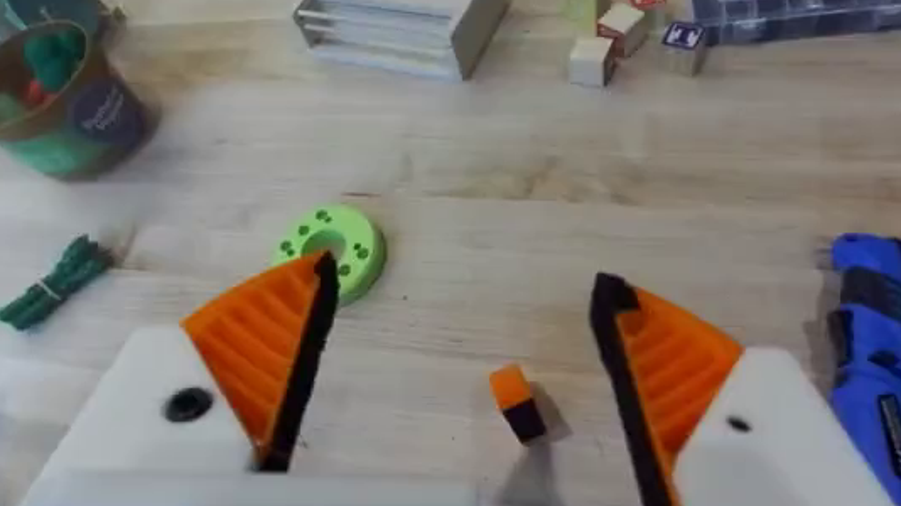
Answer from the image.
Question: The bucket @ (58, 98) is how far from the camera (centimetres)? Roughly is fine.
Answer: 54

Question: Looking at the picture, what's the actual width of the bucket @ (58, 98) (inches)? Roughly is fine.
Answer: 5

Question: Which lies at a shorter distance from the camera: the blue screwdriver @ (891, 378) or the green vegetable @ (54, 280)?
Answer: blue screwdriver

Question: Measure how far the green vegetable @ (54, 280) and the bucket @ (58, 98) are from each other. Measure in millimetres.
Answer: 159

